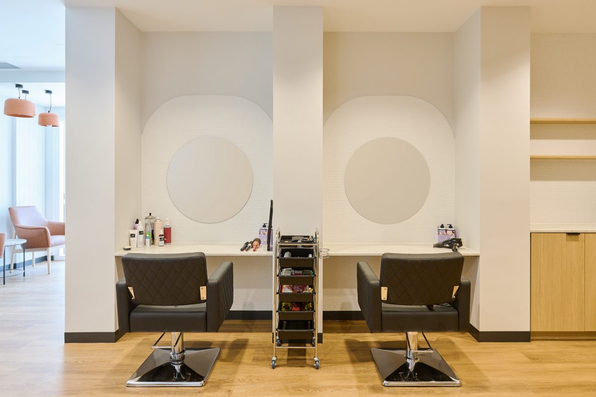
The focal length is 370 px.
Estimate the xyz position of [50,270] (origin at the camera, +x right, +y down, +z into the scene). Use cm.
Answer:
(-366, 106, 545)

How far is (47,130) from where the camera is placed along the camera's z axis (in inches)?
254

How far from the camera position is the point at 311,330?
263cm

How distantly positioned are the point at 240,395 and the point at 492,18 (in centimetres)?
333

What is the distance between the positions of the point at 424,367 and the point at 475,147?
5.76 feet

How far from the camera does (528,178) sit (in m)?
2.95

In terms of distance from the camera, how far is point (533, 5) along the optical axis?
2906mm

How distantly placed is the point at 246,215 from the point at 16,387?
78.5 inches

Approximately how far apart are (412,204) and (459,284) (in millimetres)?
1242

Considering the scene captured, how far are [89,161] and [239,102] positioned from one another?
135cm

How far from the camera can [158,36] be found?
11.2 ft

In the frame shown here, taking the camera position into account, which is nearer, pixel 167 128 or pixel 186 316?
pixel 186 316

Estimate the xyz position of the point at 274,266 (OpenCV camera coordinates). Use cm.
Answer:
(-16, 47, 254)

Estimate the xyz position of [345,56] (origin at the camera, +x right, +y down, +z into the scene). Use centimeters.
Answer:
(45, -132, 343)

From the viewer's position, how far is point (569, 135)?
3.39 metres

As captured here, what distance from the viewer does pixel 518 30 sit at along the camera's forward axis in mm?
2957

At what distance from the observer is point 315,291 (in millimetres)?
2615

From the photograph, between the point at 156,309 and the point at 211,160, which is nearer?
the point at 156,309

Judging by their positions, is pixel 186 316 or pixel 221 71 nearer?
pixel 186 316

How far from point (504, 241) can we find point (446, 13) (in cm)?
193

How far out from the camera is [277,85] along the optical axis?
9.66ft
